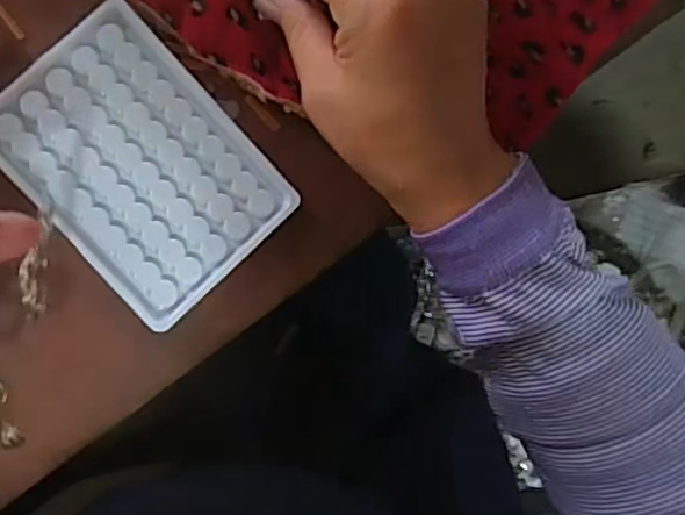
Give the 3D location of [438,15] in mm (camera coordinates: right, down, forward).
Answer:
(34, -95, 287)

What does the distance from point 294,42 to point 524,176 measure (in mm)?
118

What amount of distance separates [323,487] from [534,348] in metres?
0.14

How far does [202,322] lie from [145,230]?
53 millimetres

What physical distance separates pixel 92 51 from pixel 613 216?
100.2cm

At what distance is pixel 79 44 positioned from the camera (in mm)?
313

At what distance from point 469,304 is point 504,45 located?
0.14 m

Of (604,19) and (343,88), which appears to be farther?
(604,19)

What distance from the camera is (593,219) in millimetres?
1169

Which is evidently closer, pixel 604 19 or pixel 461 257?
pixel 461 257

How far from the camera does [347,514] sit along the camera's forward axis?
37.7cm

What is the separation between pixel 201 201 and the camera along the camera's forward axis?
325 mm

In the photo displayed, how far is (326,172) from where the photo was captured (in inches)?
13.63

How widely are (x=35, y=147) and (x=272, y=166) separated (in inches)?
4.38

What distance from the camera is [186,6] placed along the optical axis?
324 mm

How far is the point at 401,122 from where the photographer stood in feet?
0.95

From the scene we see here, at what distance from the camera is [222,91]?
33.2 centimetres

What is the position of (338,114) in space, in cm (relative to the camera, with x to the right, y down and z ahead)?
(-0.5, -6.1, 30.3)

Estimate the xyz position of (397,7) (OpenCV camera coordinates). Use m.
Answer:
(0.018, -0.094, 0.273)

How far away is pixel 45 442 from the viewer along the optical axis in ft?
0.99
